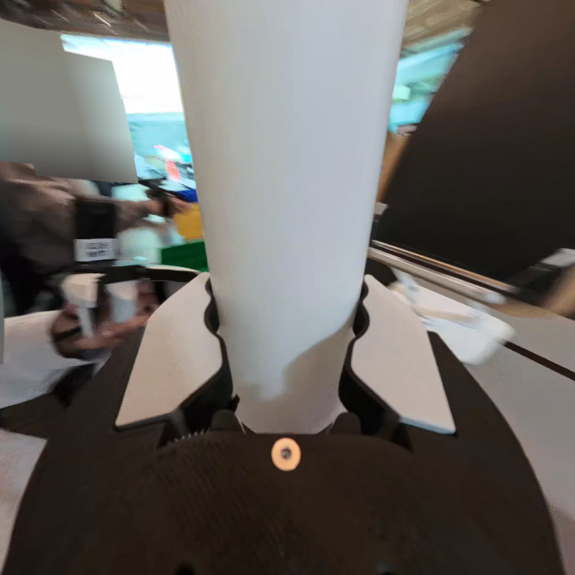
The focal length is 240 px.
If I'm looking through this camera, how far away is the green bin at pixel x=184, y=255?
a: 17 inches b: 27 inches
b: 27 inches
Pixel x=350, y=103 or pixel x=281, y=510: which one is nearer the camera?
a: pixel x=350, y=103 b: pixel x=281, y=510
b: pixel x=281, y=510
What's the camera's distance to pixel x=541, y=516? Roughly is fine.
2 inches
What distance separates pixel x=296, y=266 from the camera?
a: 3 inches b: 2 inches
a: 3 inches
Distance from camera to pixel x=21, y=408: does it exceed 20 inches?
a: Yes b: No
a: Yes
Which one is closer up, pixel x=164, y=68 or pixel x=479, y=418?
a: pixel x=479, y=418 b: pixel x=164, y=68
a: pixel x=479, y=418
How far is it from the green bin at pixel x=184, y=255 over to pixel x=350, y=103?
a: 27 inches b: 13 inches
a: 27 inches
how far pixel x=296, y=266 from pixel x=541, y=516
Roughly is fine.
3 inches
